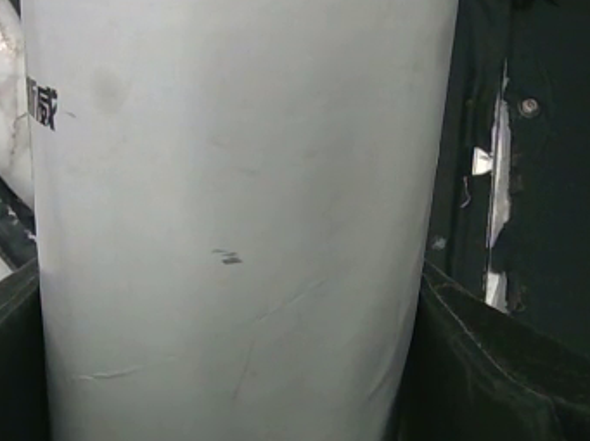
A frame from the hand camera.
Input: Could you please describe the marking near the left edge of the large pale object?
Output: There are dark printed Chinese characters near its left edge.
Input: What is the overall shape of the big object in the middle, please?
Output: Roughly cylindrical, like a tube
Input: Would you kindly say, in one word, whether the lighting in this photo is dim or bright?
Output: Dim
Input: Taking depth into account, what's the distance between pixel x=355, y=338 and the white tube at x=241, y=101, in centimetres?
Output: ~3.7 centimetres
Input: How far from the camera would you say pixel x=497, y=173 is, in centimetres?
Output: ~36.6 centimetres
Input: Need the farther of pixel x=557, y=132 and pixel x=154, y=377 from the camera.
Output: pixel x=557, y=132
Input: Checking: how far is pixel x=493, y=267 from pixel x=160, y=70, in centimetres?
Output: ~30.2 centimetres
